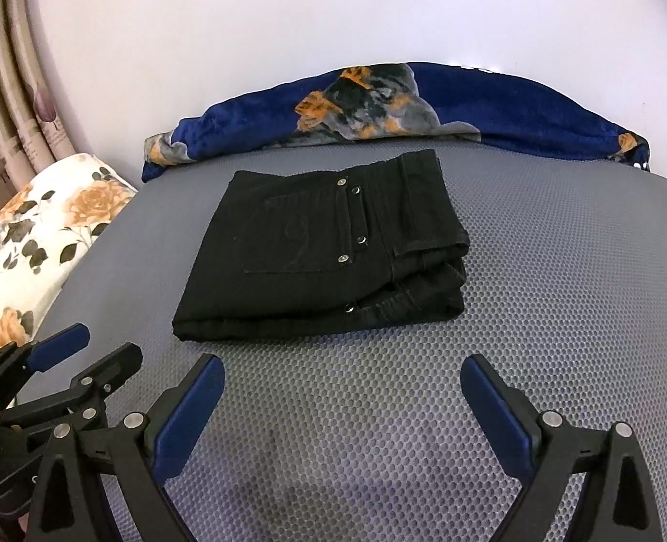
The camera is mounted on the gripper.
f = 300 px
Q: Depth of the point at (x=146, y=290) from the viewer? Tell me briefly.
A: The point at (x=146, y=290) sits about 31.2 cm away.
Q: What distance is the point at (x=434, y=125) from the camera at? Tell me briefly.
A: 37.3 cm or so.
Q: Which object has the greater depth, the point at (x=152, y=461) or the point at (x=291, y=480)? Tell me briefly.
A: That's the point at (x=291, y=480).
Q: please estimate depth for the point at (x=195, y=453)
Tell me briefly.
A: 17.3 cm or so.
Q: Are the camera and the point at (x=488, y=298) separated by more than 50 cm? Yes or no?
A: No
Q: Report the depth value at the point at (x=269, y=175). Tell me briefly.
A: 34.7 cm or so.
